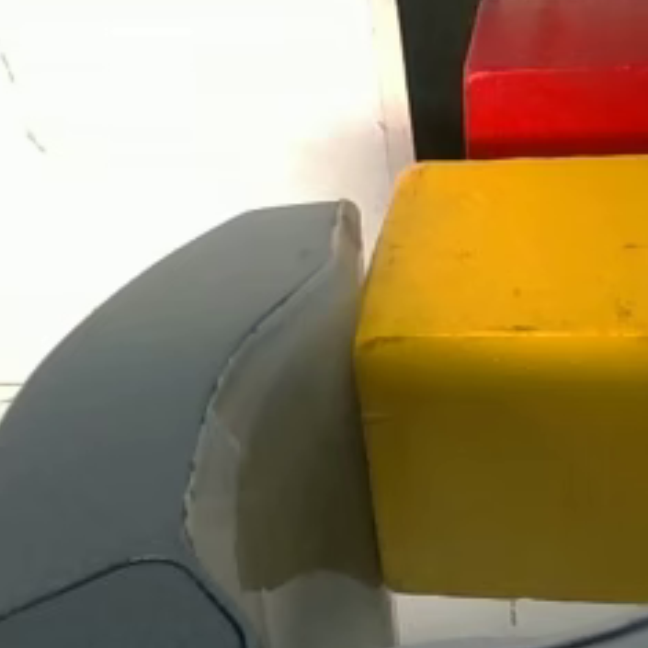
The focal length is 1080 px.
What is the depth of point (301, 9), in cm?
19.6
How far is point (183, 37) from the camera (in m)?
0.202
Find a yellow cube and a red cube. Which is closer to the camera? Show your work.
Yellow cube: pixel (552, 335), depth ≈ 10.9 cm
Red cube: pixel (577, 73), depth ≈ 15.1 cm
Compare the depths: 10.9 < 15.1
Closer: yellow cube
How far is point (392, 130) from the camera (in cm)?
20.6
